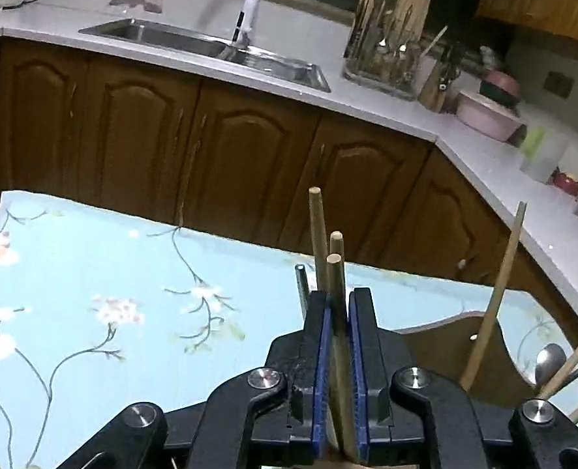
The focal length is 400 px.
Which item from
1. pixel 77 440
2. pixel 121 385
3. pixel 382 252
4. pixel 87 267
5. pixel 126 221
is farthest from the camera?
pixel 382 252

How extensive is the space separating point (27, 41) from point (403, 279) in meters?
1.209

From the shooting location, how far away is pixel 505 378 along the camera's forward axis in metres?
0.203

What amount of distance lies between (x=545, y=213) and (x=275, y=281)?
2.358 ft

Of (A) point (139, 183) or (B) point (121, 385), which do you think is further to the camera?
(A) point (139, 183)

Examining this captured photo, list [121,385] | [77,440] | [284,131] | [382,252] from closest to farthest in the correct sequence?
[77,440] → [121,385] → [284,131] → [382,252]

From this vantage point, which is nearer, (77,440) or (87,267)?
(77,440)

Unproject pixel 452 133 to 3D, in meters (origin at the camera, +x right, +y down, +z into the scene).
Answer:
(0.541, -0.332, 1.232)

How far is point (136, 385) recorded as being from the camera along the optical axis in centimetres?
29.8

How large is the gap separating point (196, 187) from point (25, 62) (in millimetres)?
696

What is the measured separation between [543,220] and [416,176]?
50.0 cm

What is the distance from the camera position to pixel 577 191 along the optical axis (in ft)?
3.515

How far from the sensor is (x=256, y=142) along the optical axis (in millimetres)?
1147

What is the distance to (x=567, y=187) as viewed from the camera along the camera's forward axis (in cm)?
108.2

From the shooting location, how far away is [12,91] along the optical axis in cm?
100.2

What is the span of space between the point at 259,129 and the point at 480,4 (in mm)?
1184

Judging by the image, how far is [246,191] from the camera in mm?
1230

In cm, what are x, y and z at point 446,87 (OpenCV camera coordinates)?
(60.4, -56.8, 140.1)

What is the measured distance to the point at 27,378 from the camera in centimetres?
26.0

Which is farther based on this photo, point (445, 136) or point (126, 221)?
point (445, 136)

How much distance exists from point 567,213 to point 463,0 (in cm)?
117.6

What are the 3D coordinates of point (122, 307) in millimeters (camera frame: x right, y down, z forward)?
(-159, 72, 359)

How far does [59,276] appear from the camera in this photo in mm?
358
